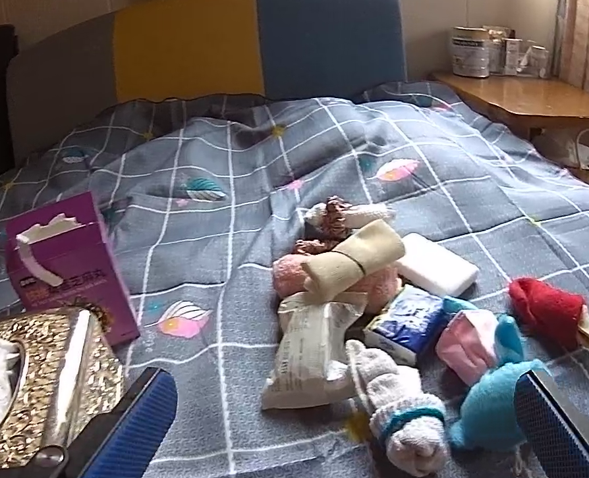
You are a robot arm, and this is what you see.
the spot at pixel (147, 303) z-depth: 431 millimeters
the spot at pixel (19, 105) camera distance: 909 millimeters
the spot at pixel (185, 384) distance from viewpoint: 330 millimeters
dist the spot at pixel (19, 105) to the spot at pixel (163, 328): 957 millimeters
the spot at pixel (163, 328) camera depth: 390 millimeters
